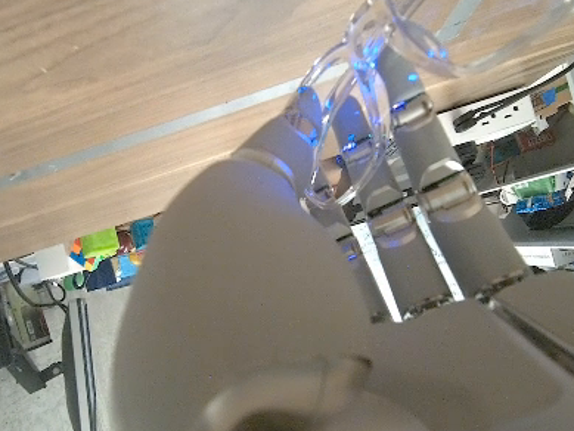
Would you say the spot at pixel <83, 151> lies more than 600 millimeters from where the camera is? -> No.
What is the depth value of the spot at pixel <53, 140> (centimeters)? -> Approx. 22.6 centimeters.
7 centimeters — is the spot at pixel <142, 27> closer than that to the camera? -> No.
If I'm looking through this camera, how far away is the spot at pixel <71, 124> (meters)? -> Approx. 0.213 meters.
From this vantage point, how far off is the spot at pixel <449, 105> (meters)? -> Approx. 0.436 meters.
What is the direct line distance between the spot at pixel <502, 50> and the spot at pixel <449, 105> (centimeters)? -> Approx. 15.6 centimeters.
